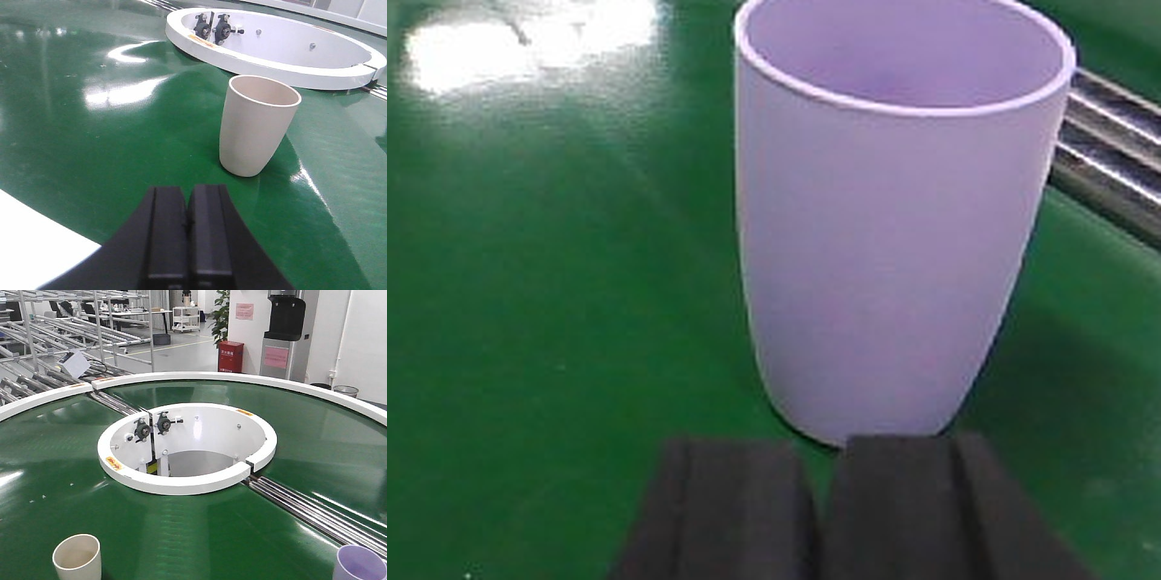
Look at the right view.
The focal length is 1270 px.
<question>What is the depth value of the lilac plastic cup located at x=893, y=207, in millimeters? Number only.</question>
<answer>263</answer>
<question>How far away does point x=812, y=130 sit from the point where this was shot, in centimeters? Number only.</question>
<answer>26.0</answer>
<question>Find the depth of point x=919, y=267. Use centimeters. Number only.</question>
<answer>27.4</answer>
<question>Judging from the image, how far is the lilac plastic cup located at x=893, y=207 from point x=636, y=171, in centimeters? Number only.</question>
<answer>18.2</answer>
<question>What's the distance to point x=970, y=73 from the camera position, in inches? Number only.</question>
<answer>12.4</answer>
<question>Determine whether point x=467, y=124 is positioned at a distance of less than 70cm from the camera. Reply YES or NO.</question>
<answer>YES</answer>
